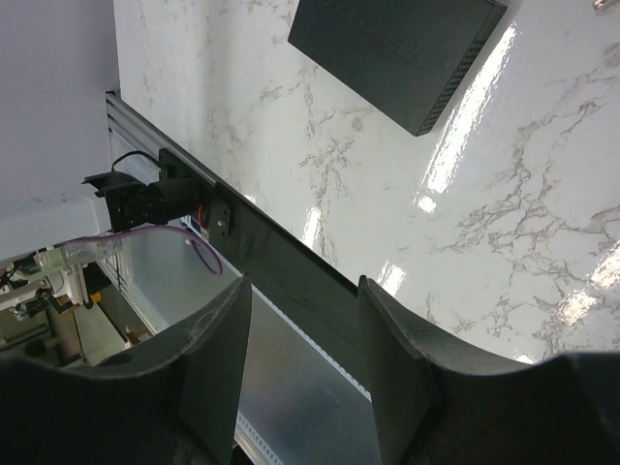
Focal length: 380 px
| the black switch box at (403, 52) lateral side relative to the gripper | Right. |
